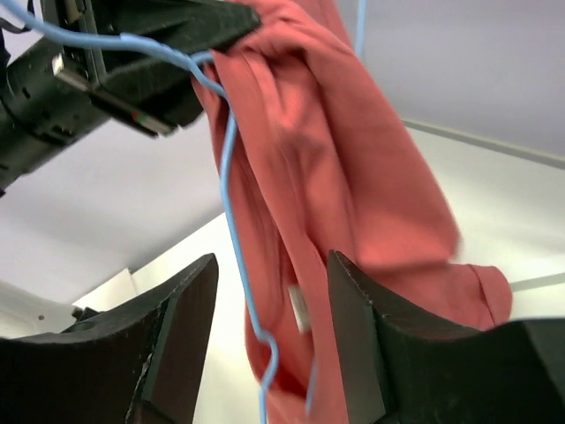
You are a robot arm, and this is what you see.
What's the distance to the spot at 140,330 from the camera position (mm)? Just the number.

71

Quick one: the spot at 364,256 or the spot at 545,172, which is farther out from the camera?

spot at 545,172

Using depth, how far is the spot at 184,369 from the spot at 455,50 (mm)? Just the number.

732

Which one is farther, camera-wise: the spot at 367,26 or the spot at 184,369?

spot at 367,26

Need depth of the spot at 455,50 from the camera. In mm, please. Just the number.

640

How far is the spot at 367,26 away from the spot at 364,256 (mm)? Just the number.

753

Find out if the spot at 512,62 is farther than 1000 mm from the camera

no

